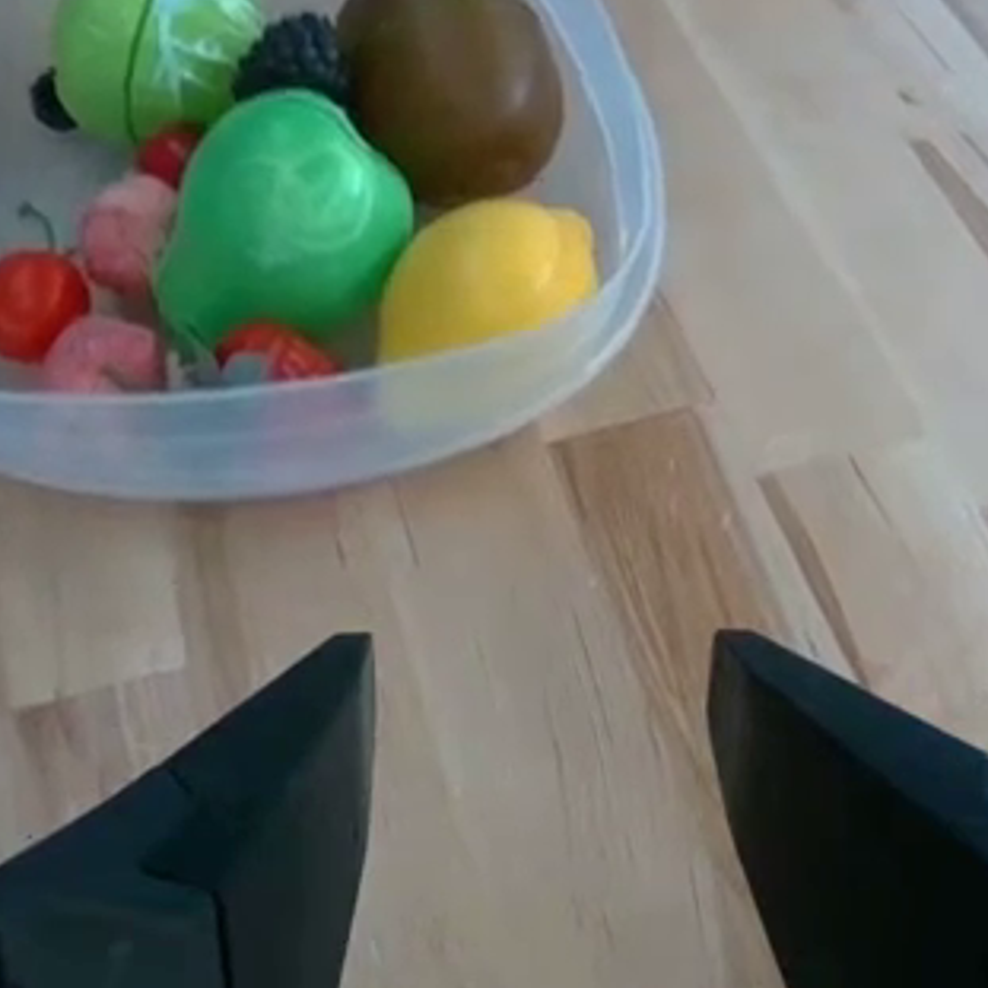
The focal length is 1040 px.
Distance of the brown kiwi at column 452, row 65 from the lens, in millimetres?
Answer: It's roughly 226 millimetres from the lens.
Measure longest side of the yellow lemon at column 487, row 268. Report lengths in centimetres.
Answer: close to 4.3 centimetres
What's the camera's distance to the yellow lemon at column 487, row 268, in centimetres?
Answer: Its depth is about 20.6 centimetres.
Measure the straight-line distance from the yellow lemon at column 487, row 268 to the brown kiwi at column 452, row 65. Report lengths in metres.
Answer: Roughly 0.053 metres.
